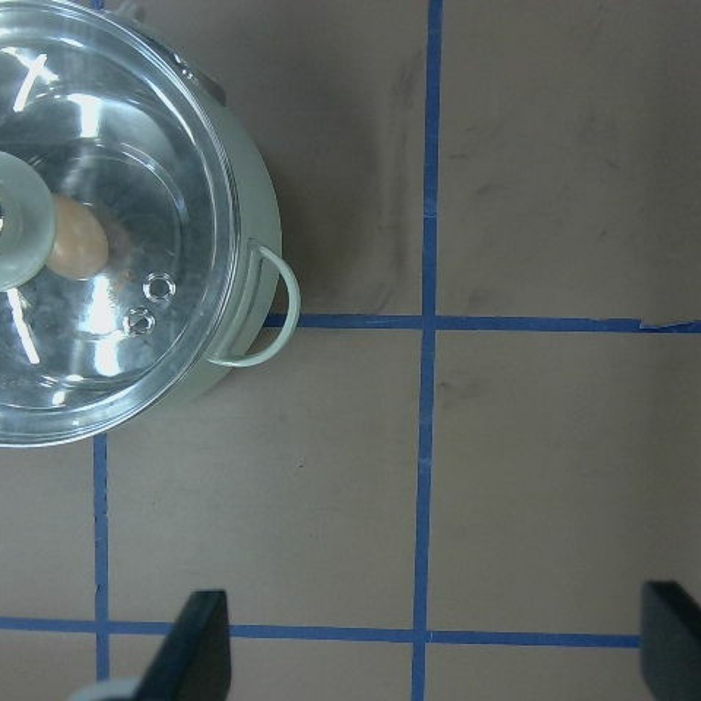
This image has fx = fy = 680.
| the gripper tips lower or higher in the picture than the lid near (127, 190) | lower |
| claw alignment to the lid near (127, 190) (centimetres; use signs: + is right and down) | [-18.0, -13.8] |
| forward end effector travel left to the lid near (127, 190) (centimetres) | 30.4 |
